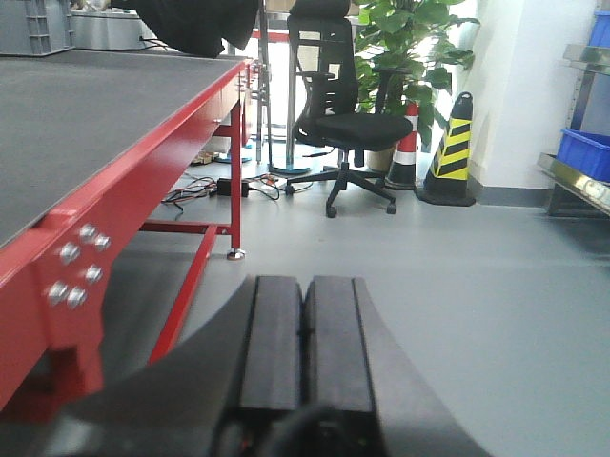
what depth is the point at <390, 145> at
Report lengths in feet. Just the number.
Answer:
8.0
How far is the point at <194, 216> from me, looking through this camera, in feet? Just the number.
Answer:
7.9
The point at <383, 248> to the point at <390, 145>, how far, in feet? Just the number.
Answer:
1.9
Guess how far the point at <355, 211> is from the lens. Report lengths in feet. Just the number.
Answer:
8.3
Is the point at <469, 155> or the point at <397, 237> the nearer one?
Answer:
point at <397, 237>
